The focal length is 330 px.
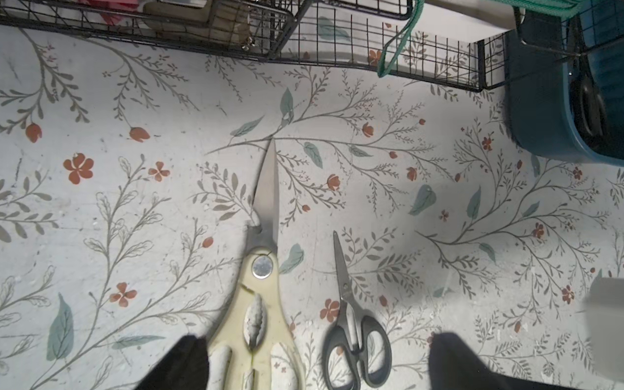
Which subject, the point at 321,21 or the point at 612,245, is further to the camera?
the point at 612,245

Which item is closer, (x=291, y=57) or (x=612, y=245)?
(x=291, y=57)

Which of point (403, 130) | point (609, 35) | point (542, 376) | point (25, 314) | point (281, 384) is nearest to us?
point (25, 314)

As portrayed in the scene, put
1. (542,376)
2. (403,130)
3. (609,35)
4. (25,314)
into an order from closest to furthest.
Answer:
(25,314), (403,130), (542,376), (609,35)

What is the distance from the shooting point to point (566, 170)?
371 millimetres

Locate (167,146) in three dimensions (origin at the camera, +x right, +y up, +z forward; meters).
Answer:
(-0.098, 0.032, 0.226)

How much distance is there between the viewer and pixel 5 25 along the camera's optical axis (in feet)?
0.633

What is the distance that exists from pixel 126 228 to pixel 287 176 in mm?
112

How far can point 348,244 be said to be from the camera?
10.80 inches

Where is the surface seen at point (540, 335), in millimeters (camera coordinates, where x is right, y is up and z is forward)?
(233, -132, 350)

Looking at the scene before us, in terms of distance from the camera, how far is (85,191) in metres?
0.209

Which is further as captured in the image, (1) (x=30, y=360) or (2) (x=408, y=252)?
(2) (x=408, y=252)

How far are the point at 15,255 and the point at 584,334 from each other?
51.4cm

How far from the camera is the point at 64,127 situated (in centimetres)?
20.5

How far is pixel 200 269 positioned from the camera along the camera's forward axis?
23.4cm

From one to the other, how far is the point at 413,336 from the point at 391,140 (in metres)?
0.158

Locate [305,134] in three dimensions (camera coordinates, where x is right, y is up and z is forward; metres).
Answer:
(-0.005, 0.046, 0.261)

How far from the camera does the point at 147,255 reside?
0.222 m

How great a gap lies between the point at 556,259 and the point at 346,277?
252 millimetres

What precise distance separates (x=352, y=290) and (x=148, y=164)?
0.173 metres

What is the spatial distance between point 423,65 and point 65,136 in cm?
28.7

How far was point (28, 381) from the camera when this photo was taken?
201mm

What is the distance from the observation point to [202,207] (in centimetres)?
23.4
